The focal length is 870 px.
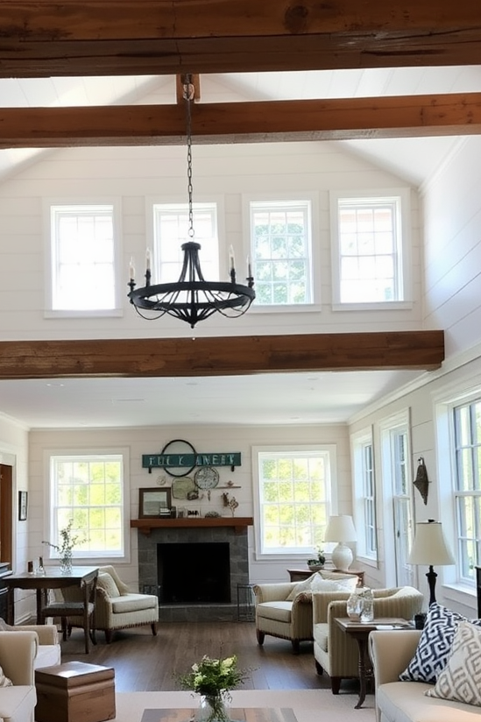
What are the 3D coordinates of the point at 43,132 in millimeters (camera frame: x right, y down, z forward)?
(-1320, -1520, 5819)

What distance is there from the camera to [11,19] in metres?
2.94

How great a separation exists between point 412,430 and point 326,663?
2.49 m

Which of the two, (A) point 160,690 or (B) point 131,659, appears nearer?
(A) point 160,690

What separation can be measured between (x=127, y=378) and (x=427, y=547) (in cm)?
286

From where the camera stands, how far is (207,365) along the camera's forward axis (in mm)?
6966

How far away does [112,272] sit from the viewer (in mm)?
7770

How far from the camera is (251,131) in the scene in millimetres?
5775

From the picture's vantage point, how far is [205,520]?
11.2m

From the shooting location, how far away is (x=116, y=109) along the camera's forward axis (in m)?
5.72

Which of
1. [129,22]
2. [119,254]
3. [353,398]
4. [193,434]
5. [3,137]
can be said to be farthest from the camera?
[193,434]

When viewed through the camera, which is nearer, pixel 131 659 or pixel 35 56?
pixel 35 56

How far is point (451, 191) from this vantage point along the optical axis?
6.93 metres

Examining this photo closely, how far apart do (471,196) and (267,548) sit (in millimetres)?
6625

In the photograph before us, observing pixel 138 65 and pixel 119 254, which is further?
pixel 119 254

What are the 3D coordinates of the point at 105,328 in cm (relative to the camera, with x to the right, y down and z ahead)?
(-120, -29, 764)

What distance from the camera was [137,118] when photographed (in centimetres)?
571

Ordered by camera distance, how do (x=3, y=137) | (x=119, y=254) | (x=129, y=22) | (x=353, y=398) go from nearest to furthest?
(x=129, y=22)
(x=3, y=137)
(x=119, y=254)
(x=353, y=398)

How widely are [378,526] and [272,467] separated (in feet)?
8.46

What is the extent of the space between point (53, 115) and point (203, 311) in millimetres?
1960

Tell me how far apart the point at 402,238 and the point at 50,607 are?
16.2 ft

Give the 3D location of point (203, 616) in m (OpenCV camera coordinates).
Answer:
(-0.48, 3.30, 10.99)

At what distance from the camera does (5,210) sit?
7754 millimetres
